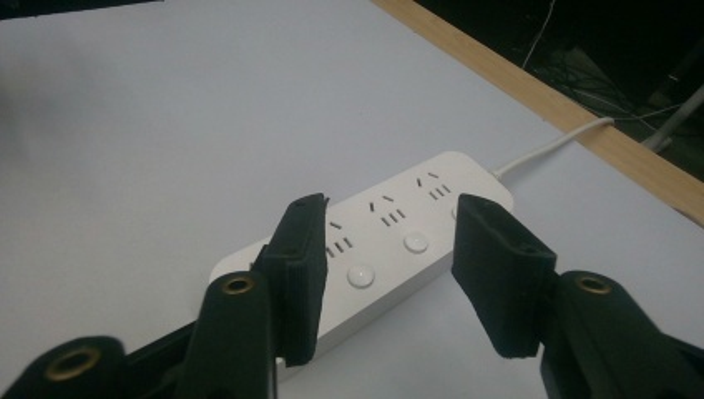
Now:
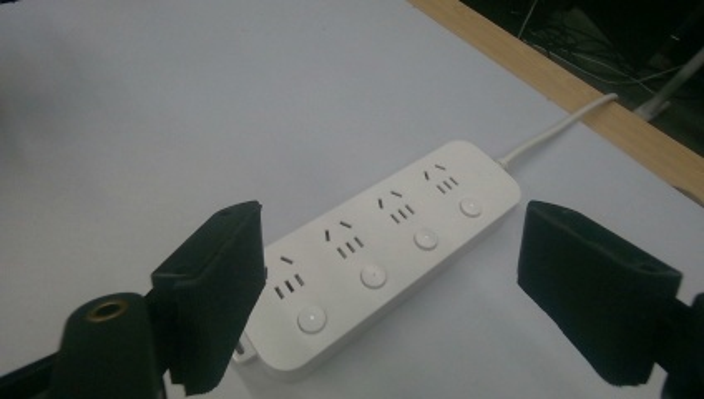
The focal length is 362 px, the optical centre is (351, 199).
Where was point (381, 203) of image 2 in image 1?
[372, 207]
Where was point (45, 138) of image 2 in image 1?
[48, 137]
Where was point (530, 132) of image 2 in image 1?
[526, 149]
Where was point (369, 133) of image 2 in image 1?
[365, 144]
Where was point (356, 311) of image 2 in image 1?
[341, 310]
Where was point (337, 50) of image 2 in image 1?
[338, 68]
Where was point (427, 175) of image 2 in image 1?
[420, 182]
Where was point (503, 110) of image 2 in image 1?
[499, 128]
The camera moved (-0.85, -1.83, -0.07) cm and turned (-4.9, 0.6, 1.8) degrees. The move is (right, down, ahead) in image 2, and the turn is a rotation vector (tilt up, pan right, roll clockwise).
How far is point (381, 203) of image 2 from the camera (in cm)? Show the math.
In image 1: (372, 207)
Lens distortion: small
Without the rotation = (372, 207) rotated by (4.9, -0.6, -1.8) degrees = (368, 175)
Parallax in y = 175 - 203 = -28 px
Pixels from centre = 175 - 199 = -24 px
Depth = (focal length * move down - pixels from centre * move ahead) / parallax = (362 * (-1.83) - (-24) * (-0.07)) / (-28) = (-662.46 - 1.68) / (-28) = -664.14 / (-28) = 23.7 cm
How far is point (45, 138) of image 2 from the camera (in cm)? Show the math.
In image 1: (48, 137)
Lens distortion: small
Without the rotation = (48, 137) rotated by (4.9, -0.6, -1.8) degrees = (34, 114)
Parallax in y = 114 - 138 = -24 px
Pixels from centre = 114 - 199 = -85 px
Depth = (focal length * move down - pixels from centre * move ahead) / parallax = (362 * (-1.83) - (-85) * (-0.07)) / (-24) = (-662.46 - 5.95) / (-24) = -668.41 / (-24) = 27.9 cm
